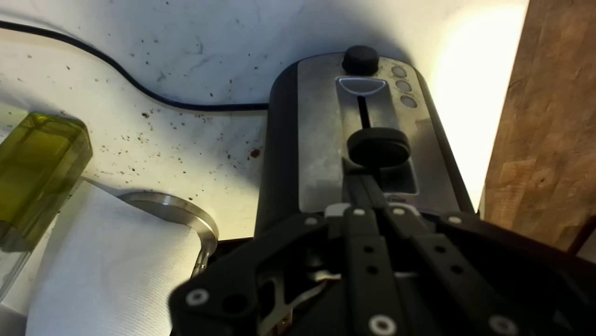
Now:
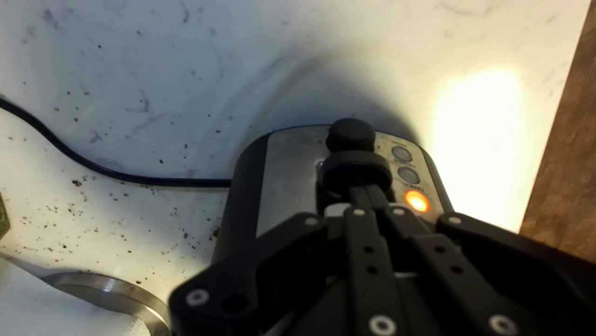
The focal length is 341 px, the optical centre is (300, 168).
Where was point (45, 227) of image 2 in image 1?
[119, 153]
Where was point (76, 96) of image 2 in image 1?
[148, 44]
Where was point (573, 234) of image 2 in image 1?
[572, 170]
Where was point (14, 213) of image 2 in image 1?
[95, 142]
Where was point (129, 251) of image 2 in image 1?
[184, 172]
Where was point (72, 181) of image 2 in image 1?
[142, 114]
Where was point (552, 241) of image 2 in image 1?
[551, 178]
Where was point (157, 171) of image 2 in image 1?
[208, 101]
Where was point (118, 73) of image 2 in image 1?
[181, 23]
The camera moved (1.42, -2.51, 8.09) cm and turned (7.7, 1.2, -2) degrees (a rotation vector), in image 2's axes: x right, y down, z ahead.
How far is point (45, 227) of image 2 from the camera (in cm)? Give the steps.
Same point in image 1: (119, 153)
Lens distortion: small
Without the rotation = (119, 153) rotated by (-7.7, -1.2, 2) degrees = (109, 192)
Parallax in x = 109 - 45 = 64 px
Pixels from centre = 109 - 300 = -191 px
Depth = (focal length * move right - pixels from centre * move ahead) / parallax = (341 * 1.42 - (-191) * 8.09) / 64 = (484.22 - (-1545.19)) / 64 = 2029.41 / 64 = 31.7 cm
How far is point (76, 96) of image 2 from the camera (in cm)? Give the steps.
Same point in image 1: (148, 44)
Lens distortion: small
Without the rotation = (148, 44) rotated by (-7.7, -1.2, 2) degrees = (149, 88)
Parallax in x = 149 - 76 = 73 px
Pixels from centre = 149 - 300 = -151 px
Depth = (focal length * move right - pixels from centre * move ahead) / parallax = (341 * 1.42 - (-151) * 8.09) / 73 = (484.22 - (-1221.59)) / 73 = 1705.81 / 73 = 23.4 cm
